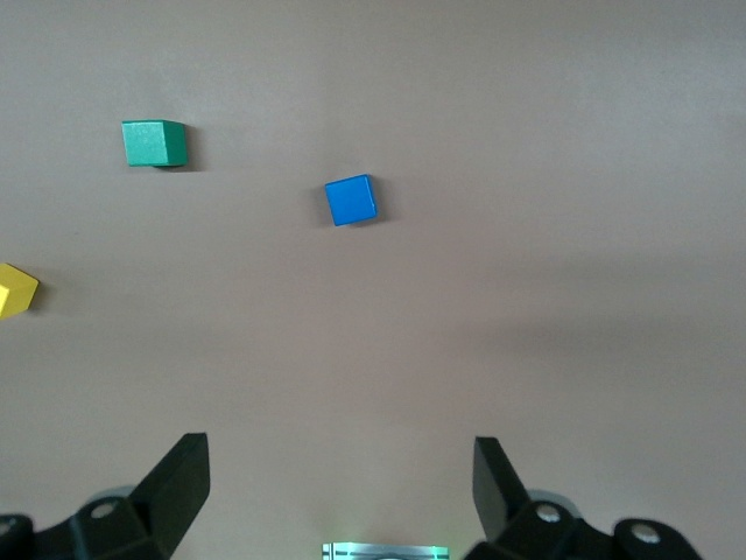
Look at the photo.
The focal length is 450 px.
Should the yellow cube @ [16, 285] go left or right if it is to be horizontally centred in this photo?
Answer: Right.
With the blue block @ [351, 197] as reference, answer right or left: where is the green block @ [154, 142] in the image?
Answer: Left.
Is the blue block @ [351, 197] broader than 12 cm?
Answer: No.
Looking at the frame, which way is the yellow cube @ [16, 285] from the blue block @ [351, 197], up or down?
Answer: Down.
If someone slid the green block @ [154, 142] over to the yellow cube @ [16, 285], would it travel up or down in the frame?
Answer: Down.
